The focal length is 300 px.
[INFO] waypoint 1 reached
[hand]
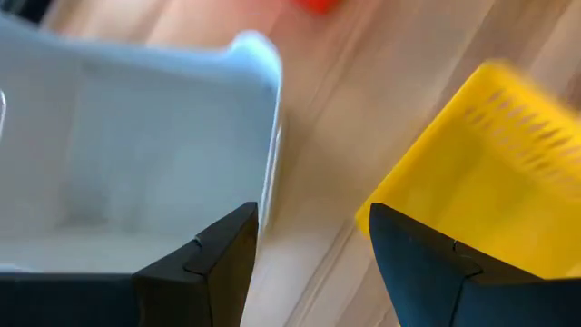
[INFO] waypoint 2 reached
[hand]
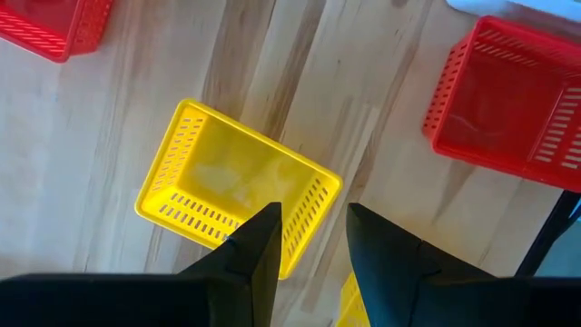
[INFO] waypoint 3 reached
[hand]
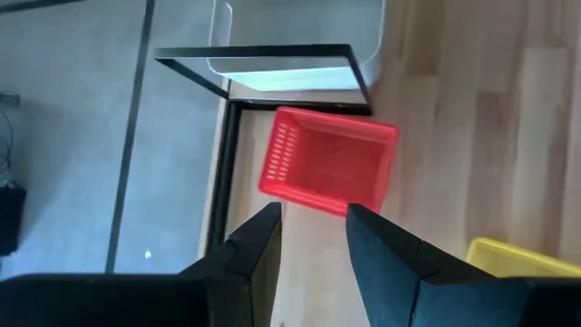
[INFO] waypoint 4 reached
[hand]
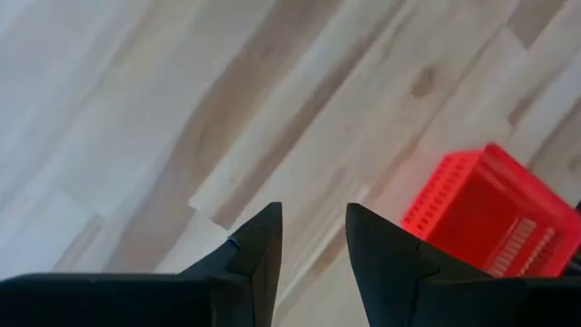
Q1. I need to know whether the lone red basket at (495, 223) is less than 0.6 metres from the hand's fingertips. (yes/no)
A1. yes

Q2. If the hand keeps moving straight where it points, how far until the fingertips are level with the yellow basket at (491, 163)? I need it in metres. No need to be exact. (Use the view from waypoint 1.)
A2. About 0.10 metres along the axis.

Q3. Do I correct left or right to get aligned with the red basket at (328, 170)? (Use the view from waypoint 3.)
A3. It's right for the red basket at (328, 170).

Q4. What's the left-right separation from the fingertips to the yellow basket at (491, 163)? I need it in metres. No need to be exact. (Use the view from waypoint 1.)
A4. Probably 0.13 metres to the right.

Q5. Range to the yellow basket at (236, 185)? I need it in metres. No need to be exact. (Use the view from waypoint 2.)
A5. 0.31 metres, roughly.

